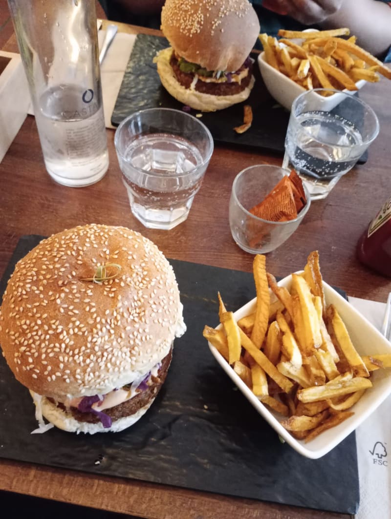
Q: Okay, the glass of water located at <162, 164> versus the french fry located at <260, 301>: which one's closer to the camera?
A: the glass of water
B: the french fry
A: B
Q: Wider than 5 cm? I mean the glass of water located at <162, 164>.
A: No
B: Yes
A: B
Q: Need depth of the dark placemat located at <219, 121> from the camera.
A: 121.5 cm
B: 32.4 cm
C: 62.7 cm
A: C
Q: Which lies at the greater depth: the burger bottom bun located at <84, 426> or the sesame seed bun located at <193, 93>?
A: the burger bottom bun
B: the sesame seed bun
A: B
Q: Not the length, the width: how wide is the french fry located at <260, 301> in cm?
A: 0.9 cm
